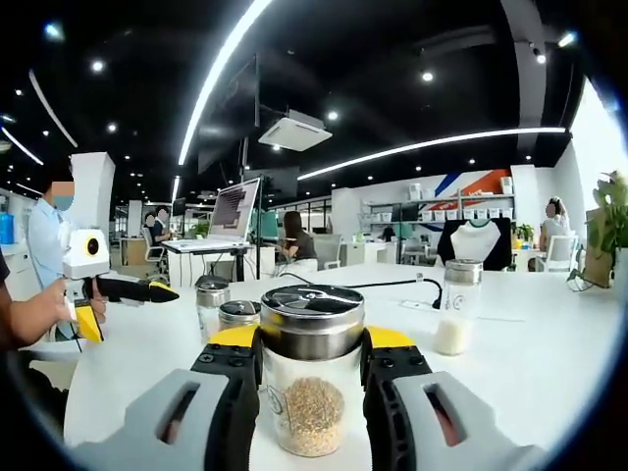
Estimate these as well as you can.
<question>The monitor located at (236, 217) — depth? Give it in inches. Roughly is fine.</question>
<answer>Around 30 in</answer>
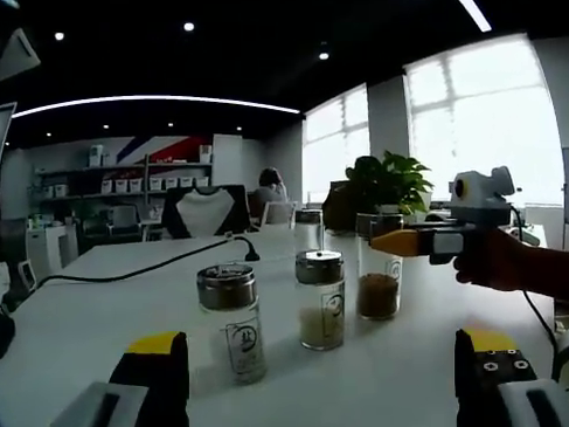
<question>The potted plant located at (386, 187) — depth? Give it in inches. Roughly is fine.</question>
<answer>Around 37 in</answer>
